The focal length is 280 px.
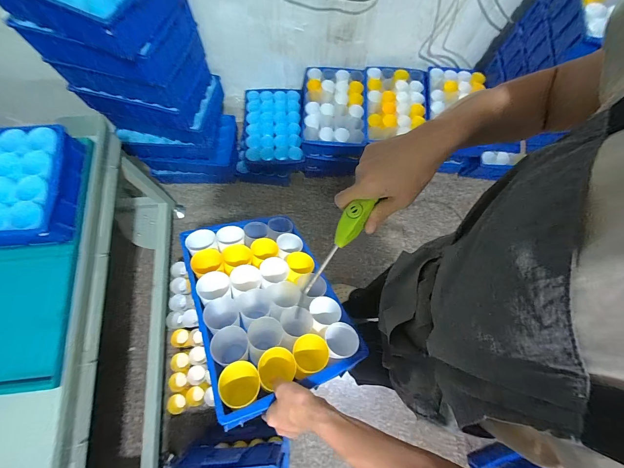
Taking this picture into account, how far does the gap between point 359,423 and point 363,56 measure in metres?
1.363

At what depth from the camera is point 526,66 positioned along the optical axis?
1.002m

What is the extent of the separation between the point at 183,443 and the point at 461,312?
4.332ft

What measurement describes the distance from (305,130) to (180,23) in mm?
536

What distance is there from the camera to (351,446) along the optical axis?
337 millimetres

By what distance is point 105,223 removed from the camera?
78.4 centimetres

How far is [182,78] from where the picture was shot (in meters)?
0.892

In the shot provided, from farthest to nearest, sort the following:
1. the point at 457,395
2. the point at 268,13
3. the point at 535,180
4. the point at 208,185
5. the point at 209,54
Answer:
the point at 208,185
the point at 209,54
the point at 268,13
the point at 457,395
the point at 535,180

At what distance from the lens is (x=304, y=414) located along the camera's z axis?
0.379 meters

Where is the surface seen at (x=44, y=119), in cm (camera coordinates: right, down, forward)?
(-127.4, -54.2, 130.9)

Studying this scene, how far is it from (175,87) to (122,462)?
1.373 m

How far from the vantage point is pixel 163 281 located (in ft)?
3.801

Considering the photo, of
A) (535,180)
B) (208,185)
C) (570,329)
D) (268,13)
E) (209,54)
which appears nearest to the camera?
(570,329)

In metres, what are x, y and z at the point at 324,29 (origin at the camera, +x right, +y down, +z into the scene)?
(0.051, -0.812, 1.094)

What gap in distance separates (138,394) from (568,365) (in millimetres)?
1421

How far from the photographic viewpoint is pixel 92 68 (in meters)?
0.816

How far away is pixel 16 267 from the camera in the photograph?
674mm

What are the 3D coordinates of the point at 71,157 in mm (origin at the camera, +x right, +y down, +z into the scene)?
(-604, -191, 690)

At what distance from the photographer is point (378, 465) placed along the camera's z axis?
1.031ft

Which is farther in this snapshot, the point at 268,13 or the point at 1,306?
the point at 268,13

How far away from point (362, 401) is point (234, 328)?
93.8cm

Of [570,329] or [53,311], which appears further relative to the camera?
[53,311]

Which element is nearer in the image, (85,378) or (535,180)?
(535,180)
